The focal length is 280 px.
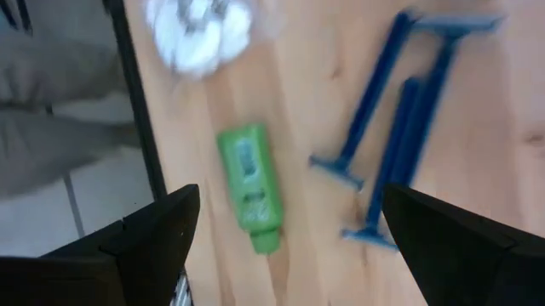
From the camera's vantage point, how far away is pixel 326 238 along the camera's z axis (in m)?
0.214

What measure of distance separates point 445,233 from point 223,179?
0.191 metres

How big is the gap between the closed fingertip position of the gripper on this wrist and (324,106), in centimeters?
10.7

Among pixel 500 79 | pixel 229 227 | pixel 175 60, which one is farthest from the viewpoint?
pixel 229 227

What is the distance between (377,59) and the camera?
7.07 inches

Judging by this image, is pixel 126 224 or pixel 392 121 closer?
pixel 126 224

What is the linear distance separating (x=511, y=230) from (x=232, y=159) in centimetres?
16.7

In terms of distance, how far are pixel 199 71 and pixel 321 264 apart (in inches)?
7.28

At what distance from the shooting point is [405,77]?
175mm

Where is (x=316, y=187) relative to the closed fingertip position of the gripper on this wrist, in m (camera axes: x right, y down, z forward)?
(0.023, 0.007, 0.102)

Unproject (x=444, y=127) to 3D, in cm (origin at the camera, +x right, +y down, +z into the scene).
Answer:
(10.7, -1.6, 17.0)

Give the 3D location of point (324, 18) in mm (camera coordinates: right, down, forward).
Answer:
(35, -92, 189)

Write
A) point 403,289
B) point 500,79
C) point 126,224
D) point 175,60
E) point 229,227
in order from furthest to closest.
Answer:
point 229,227 → point 175,60 → point 403,289 → point 500,79 → point 126,224

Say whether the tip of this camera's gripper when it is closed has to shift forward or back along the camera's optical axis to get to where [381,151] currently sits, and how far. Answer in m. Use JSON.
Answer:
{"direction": "forward", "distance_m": 0.079}

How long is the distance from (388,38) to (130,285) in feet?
0.611

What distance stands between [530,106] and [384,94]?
0.076 metres

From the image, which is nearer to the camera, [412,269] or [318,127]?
[412,269]

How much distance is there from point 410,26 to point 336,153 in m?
0.092

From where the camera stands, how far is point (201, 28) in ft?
0.664

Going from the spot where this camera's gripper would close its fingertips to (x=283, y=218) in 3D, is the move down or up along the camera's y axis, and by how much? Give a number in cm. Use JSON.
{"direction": "down", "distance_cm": 3.5}

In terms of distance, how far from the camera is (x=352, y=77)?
188 mm

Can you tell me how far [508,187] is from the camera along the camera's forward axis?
6.38 inches

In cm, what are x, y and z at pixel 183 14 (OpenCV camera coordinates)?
(-6.6, -10.3, 20.5)

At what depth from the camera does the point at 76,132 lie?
1013mm

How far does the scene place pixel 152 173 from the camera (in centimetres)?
27.8

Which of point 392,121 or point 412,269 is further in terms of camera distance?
point 392,121

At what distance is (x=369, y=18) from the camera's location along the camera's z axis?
0.178m
